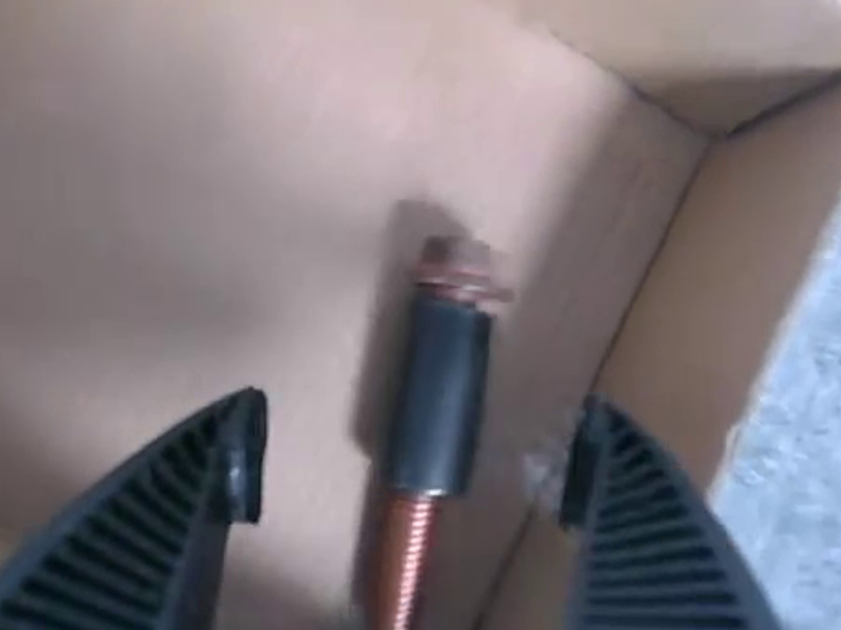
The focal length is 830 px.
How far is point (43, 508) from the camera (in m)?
0.157
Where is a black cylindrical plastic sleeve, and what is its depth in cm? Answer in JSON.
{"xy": [437, 411], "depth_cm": 15.9}
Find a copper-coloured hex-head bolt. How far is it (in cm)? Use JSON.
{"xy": [457, 294], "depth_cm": 16.5}
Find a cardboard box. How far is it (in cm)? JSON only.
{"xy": [109, 106], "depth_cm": 16.7}
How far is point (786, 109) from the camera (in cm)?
16.2
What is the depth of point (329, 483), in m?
0.162
